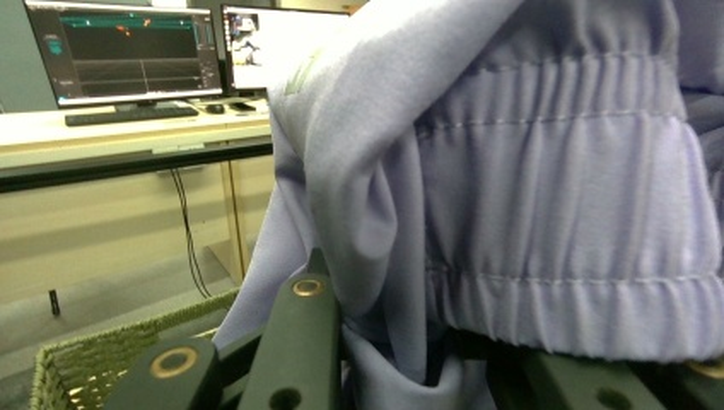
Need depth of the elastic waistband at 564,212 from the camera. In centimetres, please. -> Approximately 5.6 cm.
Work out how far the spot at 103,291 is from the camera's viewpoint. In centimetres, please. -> Depth: 161.5 cm.
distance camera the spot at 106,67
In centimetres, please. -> About 135.7 cm from the camera.
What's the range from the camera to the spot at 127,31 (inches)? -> It's roughly 53.5 in from the lens.
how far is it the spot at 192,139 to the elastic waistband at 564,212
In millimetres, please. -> The distance is about 1378 mm.
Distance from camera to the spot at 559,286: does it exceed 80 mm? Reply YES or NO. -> NO
